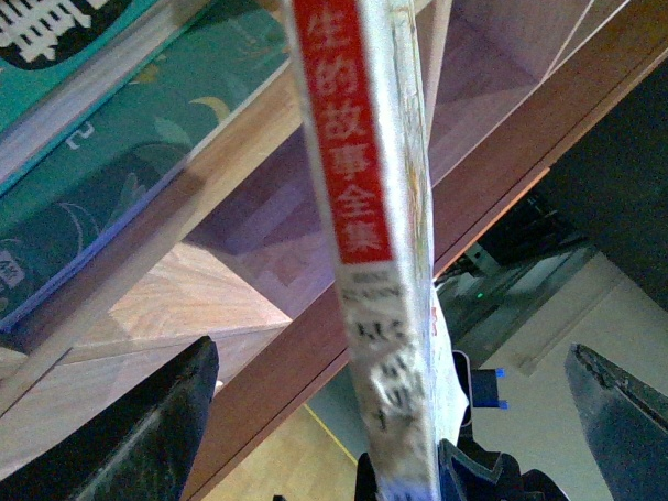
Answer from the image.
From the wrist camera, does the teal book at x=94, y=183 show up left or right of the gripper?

left

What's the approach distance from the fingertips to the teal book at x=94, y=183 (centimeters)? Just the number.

14.3

